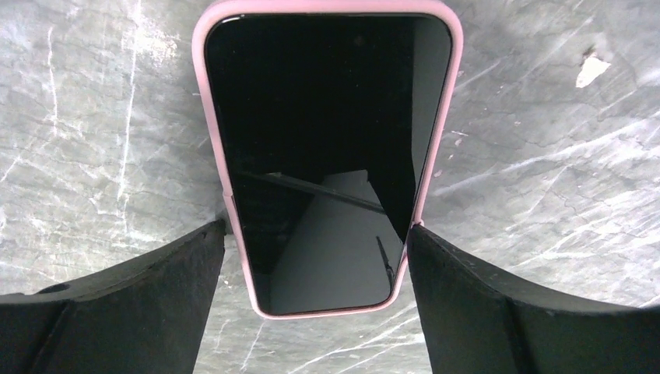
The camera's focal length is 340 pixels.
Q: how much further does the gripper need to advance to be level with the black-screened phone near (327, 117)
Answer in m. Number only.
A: 0.009
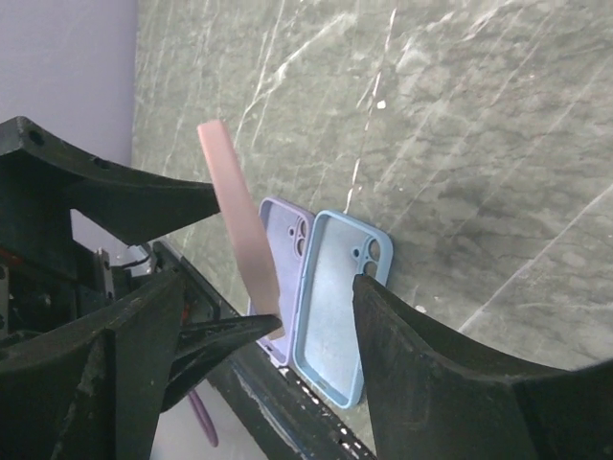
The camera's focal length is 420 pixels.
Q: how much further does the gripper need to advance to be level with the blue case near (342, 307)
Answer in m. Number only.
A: 0.085
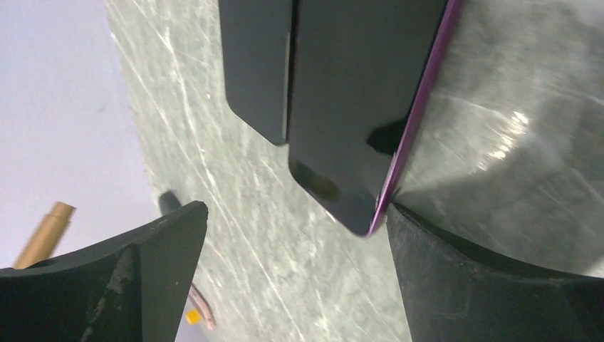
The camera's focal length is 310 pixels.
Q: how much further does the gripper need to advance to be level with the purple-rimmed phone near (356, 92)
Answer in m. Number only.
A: 0.027
